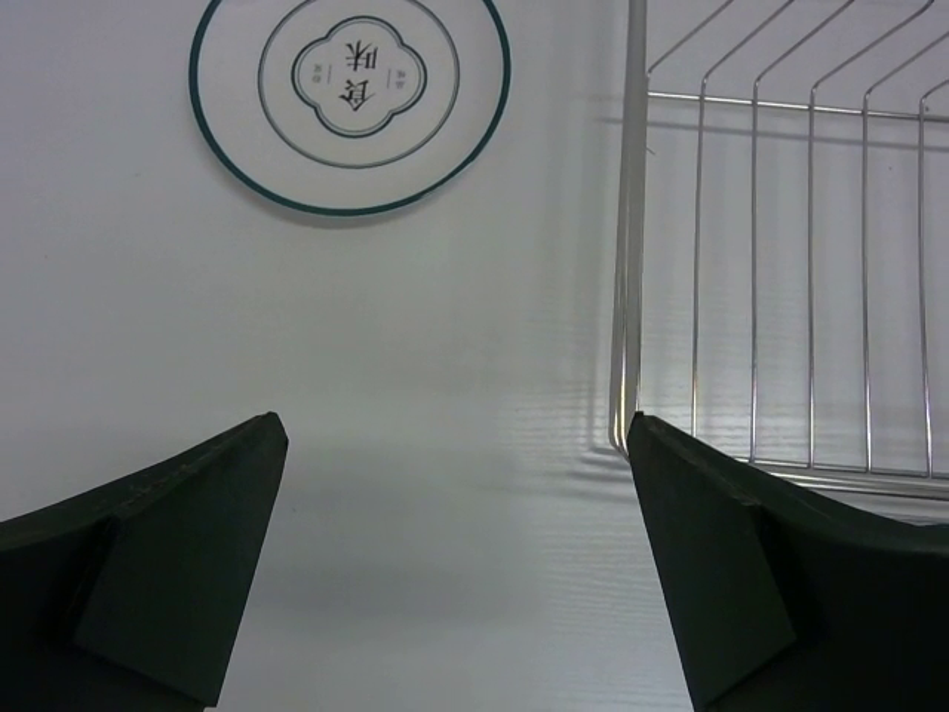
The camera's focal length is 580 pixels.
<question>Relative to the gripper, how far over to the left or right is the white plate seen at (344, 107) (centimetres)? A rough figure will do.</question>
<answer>7 cm to the left.</answer>
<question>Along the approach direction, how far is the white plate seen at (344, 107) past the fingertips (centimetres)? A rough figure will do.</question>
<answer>25 cm.</answer>
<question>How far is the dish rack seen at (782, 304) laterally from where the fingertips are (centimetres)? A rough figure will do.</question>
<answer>18 cm to the right.</answer>
